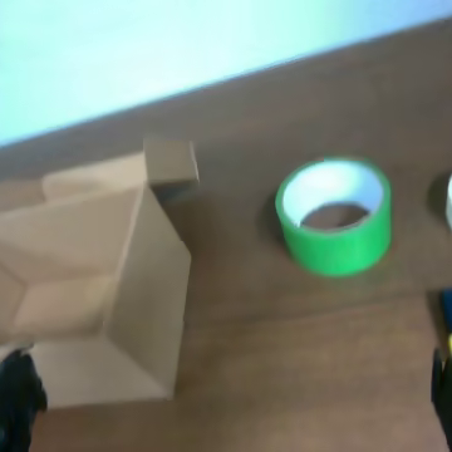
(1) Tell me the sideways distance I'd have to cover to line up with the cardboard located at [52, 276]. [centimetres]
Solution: 19.5 centimeters left.
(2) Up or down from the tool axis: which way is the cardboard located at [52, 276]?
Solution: Down.
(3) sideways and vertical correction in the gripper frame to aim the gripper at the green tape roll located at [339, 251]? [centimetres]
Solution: 7.5 centimeters right, 7.7 centimeters down.
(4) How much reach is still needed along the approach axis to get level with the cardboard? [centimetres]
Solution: 28.5 centimeters.
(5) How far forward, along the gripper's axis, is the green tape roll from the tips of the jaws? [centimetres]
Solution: 20.3 centimeters.
